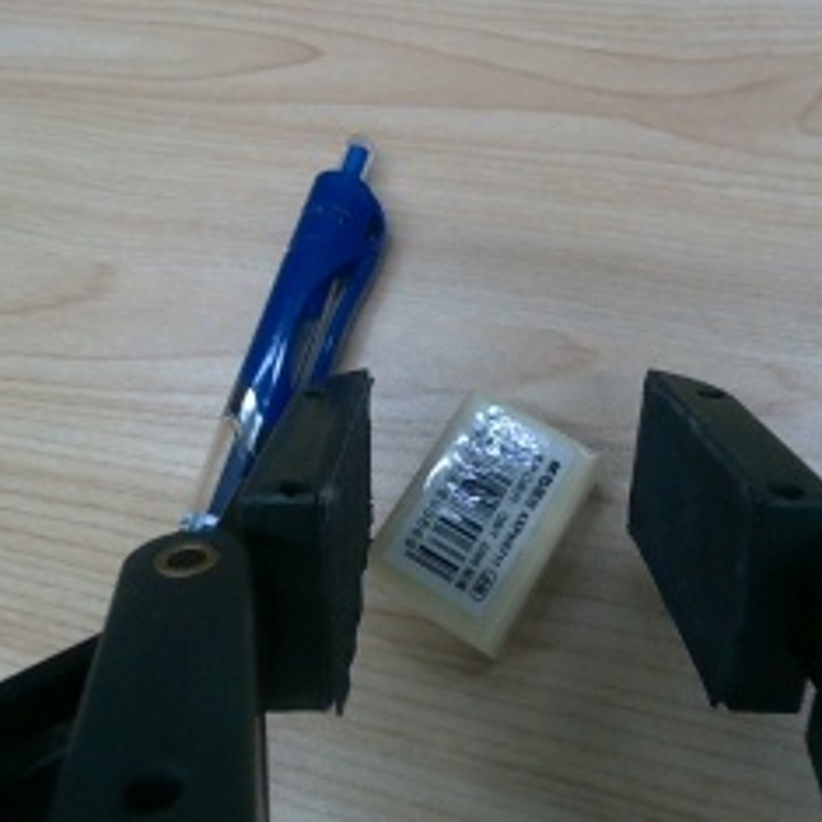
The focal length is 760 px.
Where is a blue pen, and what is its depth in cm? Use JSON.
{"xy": [302, 334], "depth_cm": 12.7}
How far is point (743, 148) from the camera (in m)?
0.14
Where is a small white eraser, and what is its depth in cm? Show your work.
Pixel: (484, 522)
Edge pixels: (426, 613), (536, 422)
Apparent size = sqrt((536 - 426)^2 + (613 - 422)^2) = 220 px
Real size: about 3.1 cm
Depth = focal length * real size / apparent size = 760 * 3.1 / 220 = 10.7 cm
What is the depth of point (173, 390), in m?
0.14
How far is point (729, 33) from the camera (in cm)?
15.2
